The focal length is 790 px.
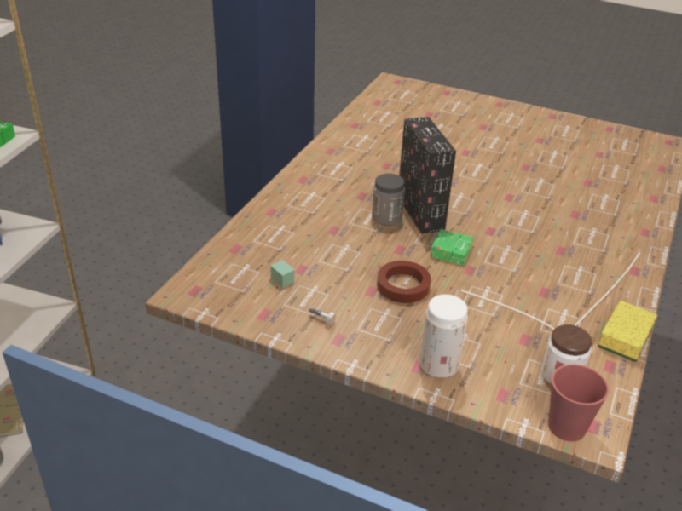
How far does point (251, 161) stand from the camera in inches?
117.80

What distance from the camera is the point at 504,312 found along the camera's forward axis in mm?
1585

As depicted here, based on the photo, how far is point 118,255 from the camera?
2.975 meters

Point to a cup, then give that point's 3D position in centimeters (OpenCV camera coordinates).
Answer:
(577,388), at (40.1, 22.6, 134.4)

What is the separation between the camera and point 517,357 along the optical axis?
148.5 centimetres

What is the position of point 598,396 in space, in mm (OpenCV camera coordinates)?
(425, 233, 1313)

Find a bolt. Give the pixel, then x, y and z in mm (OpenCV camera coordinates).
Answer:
(327, 317), at (-25, 119, 1527)

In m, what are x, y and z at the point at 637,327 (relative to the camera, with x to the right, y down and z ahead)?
(0.562, 0.137, 1.505)

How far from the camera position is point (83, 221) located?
313.8 cm

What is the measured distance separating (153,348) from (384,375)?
4.400 ft

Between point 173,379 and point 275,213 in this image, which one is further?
point 173,379

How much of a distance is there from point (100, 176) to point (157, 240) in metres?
0.557

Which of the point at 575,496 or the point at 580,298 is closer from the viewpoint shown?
the point at 580,298

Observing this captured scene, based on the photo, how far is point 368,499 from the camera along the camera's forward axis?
1049mm

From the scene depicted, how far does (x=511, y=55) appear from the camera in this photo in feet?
15.090

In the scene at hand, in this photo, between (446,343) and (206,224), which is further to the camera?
(206,224)

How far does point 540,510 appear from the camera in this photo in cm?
214.0

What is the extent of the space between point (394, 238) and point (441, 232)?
105 millimetres

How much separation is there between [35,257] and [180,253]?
530mm
